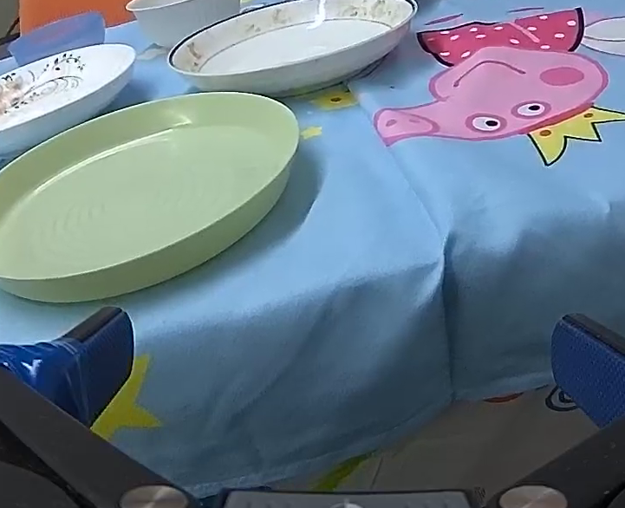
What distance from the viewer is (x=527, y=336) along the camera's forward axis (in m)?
0.244

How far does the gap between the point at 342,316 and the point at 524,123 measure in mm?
149

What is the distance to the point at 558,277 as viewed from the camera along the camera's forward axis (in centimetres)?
23.6

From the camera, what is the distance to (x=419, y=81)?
1.244 feet

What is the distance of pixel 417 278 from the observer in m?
0.234

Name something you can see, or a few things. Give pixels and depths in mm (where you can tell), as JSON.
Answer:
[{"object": "white floral plate", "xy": [29, 101]}, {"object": "white gold-rimmed plate", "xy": [294, 45]}, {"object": "white bowl", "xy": [187, 6], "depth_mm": 517}, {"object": "green plate", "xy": [129, 192], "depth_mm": 329}, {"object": "blue bowl", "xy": [55, 41]}]

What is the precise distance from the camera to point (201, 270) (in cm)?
25.8

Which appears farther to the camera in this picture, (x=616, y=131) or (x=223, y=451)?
(x=616, y=131)

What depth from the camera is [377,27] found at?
45.5cm

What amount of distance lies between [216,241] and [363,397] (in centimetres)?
8.3

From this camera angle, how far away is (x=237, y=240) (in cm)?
27.0

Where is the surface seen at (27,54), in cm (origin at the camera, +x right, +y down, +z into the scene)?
(-26.7, -17.5, 53.7)

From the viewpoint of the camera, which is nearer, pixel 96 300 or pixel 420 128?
pixel 96 300

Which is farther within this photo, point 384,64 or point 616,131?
point 384,64

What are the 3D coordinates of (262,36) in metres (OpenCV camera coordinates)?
(-0.041, -0.171, 0.492)

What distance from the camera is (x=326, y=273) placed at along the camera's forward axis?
24.2 cm

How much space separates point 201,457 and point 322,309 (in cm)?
8.0

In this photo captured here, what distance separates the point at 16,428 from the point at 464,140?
26.4 centimetres
